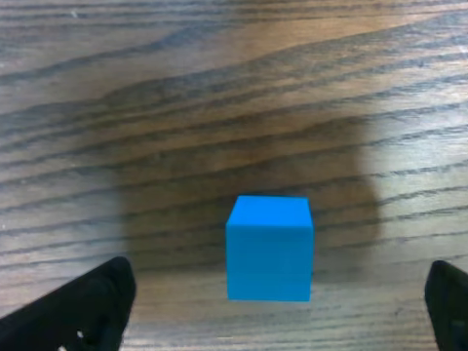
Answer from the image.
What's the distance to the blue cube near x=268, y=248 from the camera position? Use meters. Roughly 0.094m.
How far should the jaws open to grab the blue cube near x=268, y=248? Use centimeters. About 2.6cm.
